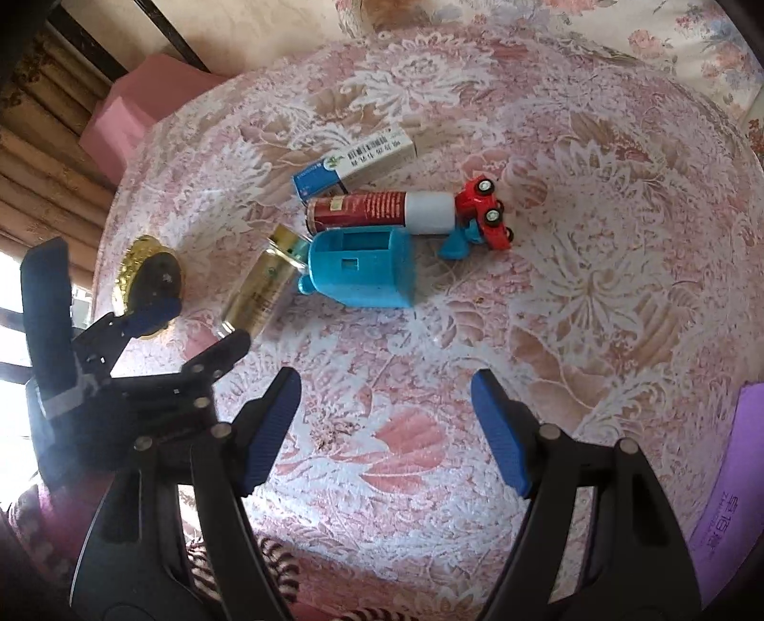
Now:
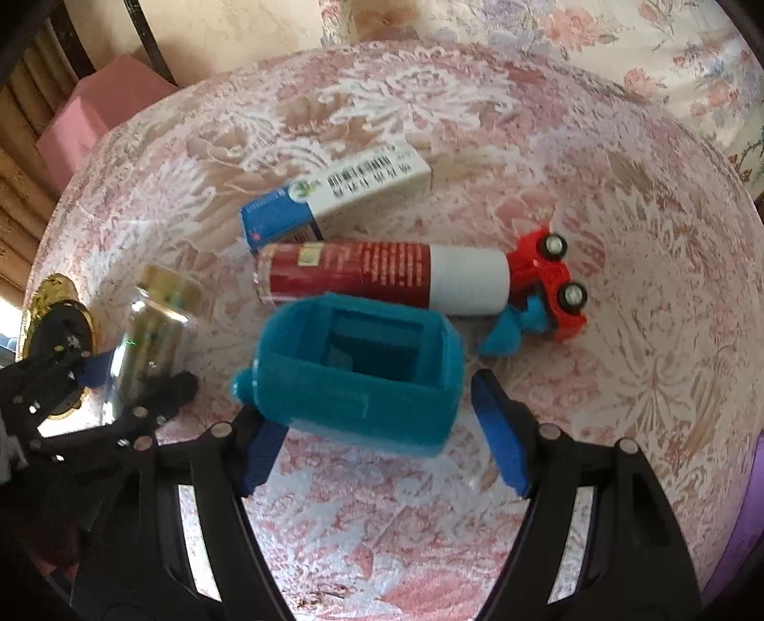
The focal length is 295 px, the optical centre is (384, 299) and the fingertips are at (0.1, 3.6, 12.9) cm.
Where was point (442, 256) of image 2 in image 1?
[411, 198]
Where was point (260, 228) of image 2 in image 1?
[307, 188]
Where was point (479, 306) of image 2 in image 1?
[435, 226]
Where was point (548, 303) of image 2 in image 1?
[478, 221]
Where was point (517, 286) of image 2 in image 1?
[459, 213]
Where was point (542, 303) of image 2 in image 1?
[476, 222]
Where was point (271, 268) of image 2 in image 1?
[314, 213]
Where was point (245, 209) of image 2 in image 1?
[296, 176]
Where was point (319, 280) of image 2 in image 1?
[342, 218]
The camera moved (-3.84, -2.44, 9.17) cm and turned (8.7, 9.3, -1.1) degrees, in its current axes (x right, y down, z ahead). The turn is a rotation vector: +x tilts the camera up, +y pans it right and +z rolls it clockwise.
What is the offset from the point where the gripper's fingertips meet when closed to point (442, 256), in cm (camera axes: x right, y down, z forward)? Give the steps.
Same point in image 1: (411, 198)
Lens distortion: small
With the camera's turn undone = (411, 198) rotated by (-8.7, -9.3, 1.1) degrees = (364, 246)
Disparity in x = 364 - 442 = -78 px
Pixels from centre = 364 - 384 = -20 px
Depth = (focal length * move right - pixels from centre * move ahead) / disparity = (295 * (-3.84) - (-20) * 9.17) / (-78) = (-1132.8 - (-183.4)) / (-78) = -949.4 / (-78) = 12.2 cm
Right of the camera = (x - centre x) * depth / focal length = (442 - 384) * 12.2 / 295 = 2.4 cm
Down from the camera = (y - centre y) * depth / focal length = (256 - 299) * 12.2 / 295 = -1.8 cm
Offset = (right, down, depth) - fingertips = (2.4, -1.8, 12.2) - (0.1, 3.6, 12.9) = (2.3, -5.4, -0.7) cm
If I closed now, would that point be between the fingertips? no
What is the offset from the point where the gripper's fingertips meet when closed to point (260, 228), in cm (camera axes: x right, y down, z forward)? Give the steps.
Same point in image 1: (307, 188)
Lens distortion: small
With the camera's turn undone = (307, 188) rotated by (-8.7, -9.3, 1.1) degrees = (260, 230)
Disparity in y = 230 - 228 = 2 px, too small to triangulate
Estimated depth ~ 14.5 cm
Right of the camera ~ -6.7 cm
Down from the camera ~ -3.8 cm
Offset = (right, down, depth) - fingertips = (-6.7, -3.8, 14.5) - (0.1, 3.6, 12.9) = (-6.8, -7.4, 1.6) cm
If I closed now, would that point be between the fingertips? no
